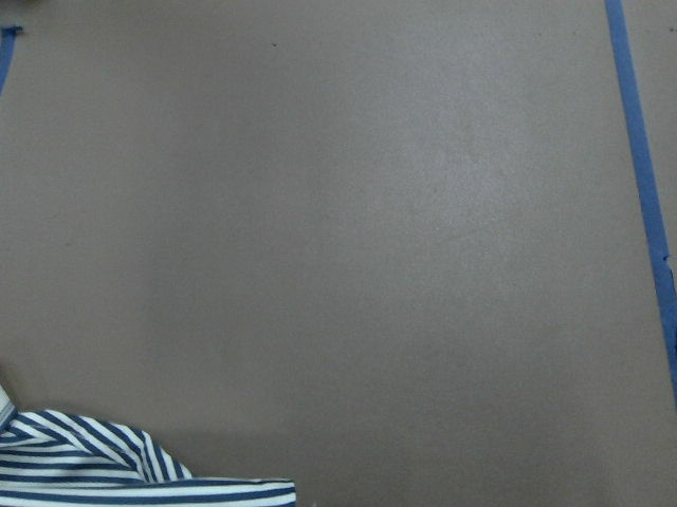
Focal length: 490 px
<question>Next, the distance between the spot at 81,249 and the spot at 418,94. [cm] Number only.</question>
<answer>22</answer>
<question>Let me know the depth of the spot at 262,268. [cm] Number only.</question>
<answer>27</answer>
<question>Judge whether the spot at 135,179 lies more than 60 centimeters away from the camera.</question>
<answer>no</answer>
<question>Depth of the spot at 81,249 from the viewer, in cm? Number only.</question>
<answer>28</answer>
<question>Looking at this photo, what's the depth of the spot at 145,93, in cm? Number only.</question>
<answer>31</answer>
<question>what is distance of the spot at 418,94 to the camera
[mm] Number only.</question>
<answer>300</answer>
